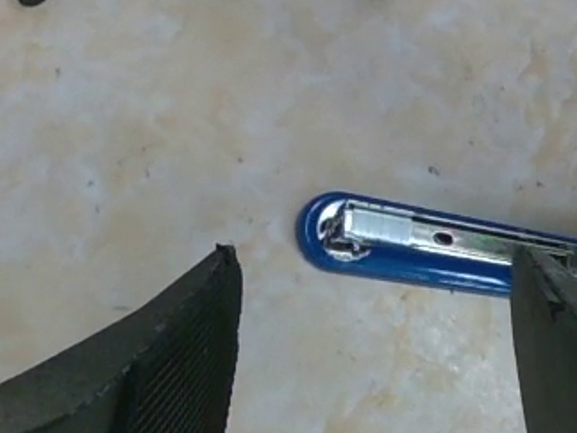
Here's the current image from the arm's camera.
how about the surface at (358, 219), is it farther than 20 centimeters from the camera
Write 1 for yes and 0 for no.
1
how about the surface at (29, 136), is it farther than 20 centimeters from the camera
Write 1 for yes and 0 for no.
1
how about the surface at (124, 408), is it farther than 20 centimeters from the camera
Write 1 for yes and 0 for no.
0
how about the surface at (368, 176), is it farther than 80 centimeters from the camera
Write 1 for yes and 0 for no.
0
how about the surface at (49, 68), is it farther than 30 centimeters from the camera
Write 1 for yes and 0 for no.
1
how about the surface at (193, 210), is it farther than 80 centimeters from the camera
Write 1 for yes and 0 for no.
0
